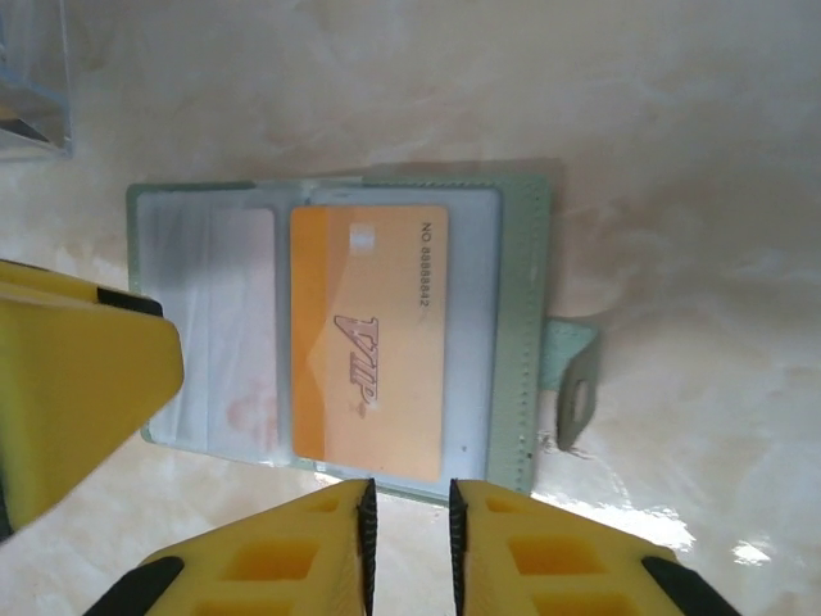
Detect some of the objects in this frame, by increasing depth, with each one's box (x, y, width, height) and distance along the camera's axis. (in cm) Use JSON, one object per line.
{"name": "green card holder", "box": [127, 175, 473, 327], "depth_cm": 15.2}
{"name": "orange VIP card", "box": [291, 205, 157, 276], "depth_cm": 16.1}
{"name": "clear plastic box", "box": [0, 0, 72, 160], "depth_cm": 21.2}

